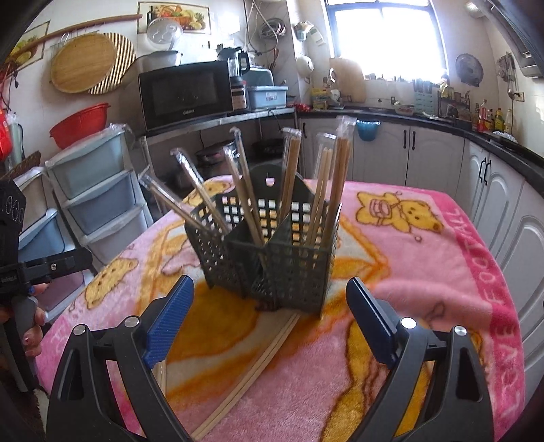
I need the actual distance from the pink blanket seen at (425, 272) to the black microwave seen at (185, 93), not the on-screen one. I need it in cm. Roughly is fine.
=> 94
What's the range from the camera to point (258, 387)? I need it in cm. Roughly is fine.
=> 16
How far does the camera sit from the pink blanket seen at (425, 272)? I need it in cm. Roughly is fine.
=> 25
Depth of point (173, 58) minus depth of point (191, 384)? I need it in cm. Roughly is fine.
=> 44
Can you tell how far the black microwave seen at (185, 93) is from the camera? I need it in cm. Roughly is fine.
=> 68
